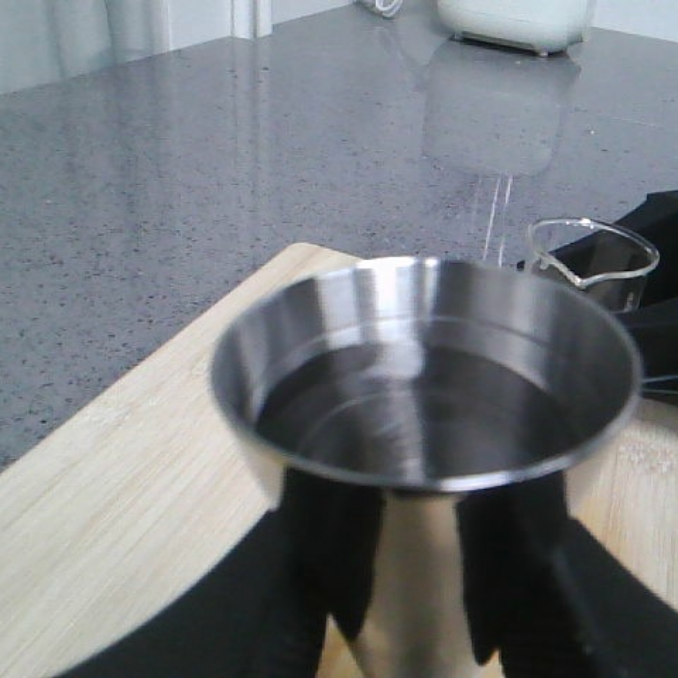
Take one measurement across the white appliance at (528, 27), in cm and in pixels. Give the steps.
Physical size ≈ 18.3 cm
Edge pixels: (449, 27), (588, 27)
Size in pixels = 588 − 449 = 139 px
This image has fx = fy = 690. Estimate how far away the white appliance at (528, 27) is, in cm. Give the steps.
Depth = focal length × physical size / size in pixels = 690 × 18.3 / 139 = 90.8 cm
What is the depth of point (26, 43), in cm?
55.2
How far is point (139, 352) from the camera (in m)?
0.296
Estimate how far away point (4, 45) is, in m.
0.537
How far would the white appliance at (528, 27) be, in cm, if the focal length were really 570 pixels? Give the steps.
Depth = focal length × physical size / size in pixels = 570 × 18.3 / 139 = 75.0 cm
